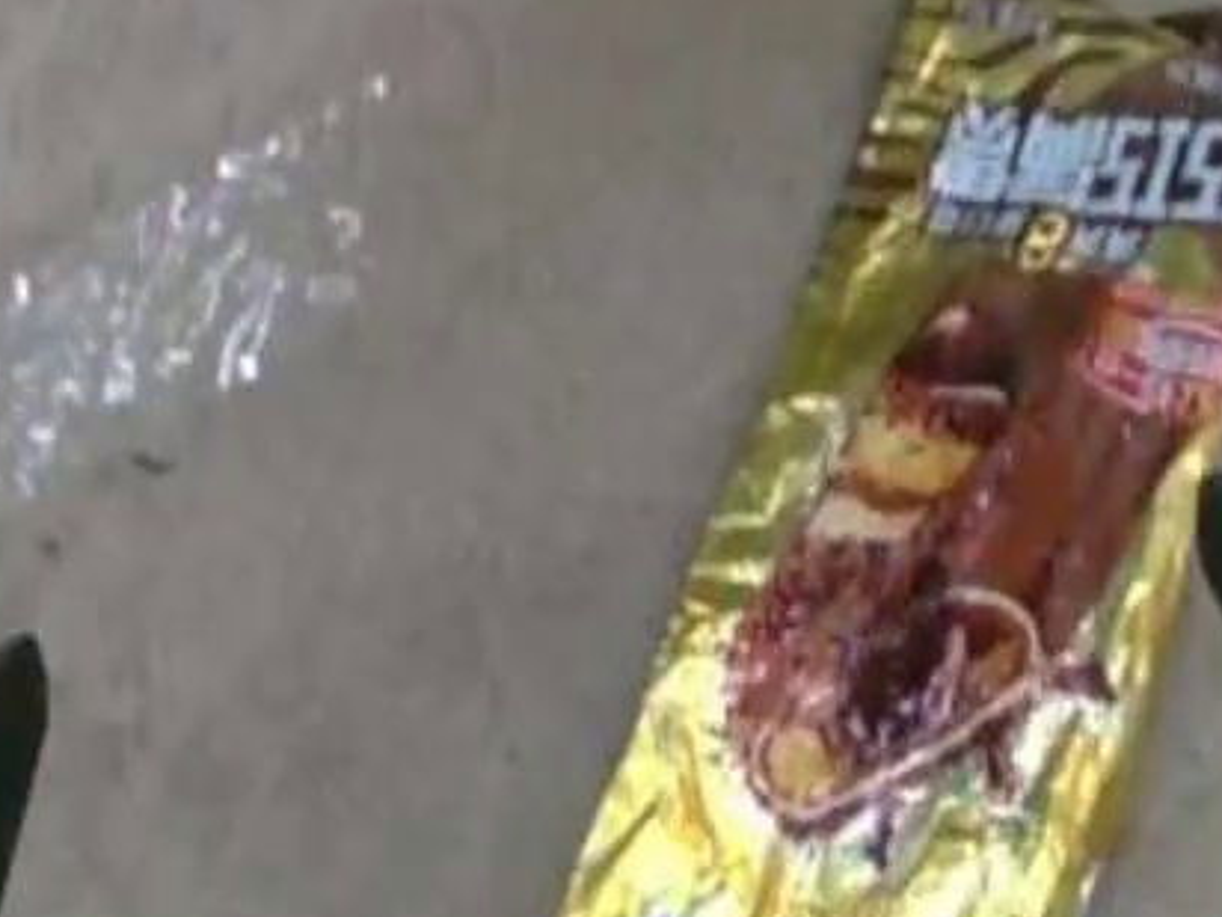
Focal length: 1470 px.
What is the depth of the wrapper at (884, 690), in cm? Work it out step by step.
Physical size ~ 7.4 cm
Opposite edges: (674, 609), (1124, 784)
Apparent size = sqrt((1124 - 674)**2 + (784 - 609)**2) = 483 px
Distance from the camera = focal length * physical size / apparent size = 1470 * 7.4 / 483 = 22.5 cm
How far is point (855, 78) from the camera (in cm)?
30.4
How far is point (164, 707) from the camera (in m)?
0.269
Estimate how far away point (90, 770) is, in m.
0.265
